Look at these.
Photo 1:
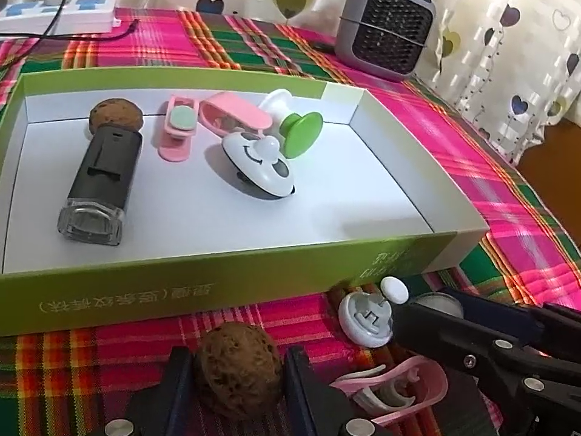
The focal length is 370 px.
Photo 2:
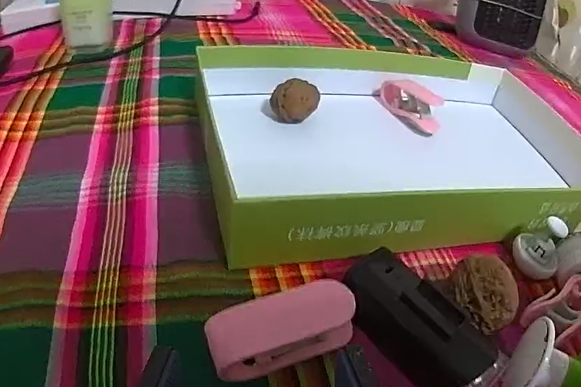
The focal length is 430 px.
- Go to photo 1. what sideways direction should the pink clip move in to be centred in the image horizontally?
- Left
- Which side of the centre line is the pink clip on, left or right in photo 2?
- Right
